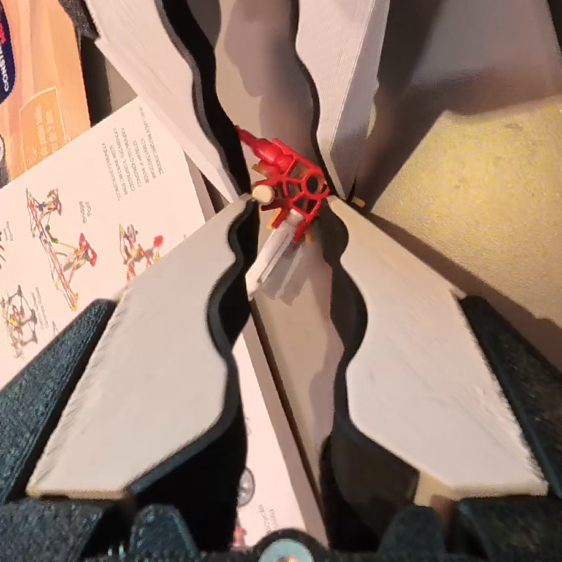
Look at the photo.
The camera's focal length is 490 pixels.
<question>What is the depth value of the white rod at <275, 260>? Answer in mm. Answer in JSON.</question>
<answer>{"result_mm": 175}</answer>
<question>What is the depth value of the point at <89, 113>? Answer in mm. Answer in JSON.</question>
<answer>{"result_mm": 212}</answer>
<question>What is the depth value of the point at <125, 397>? Answer in mm. Answer in JSON.</question>
<answer>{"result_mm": 76}</answer>
<question>What is the depth value of the point at <345, 545>? Answer in mm. Answer in JSON.</question>
<answer>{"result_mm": 171}</answer>
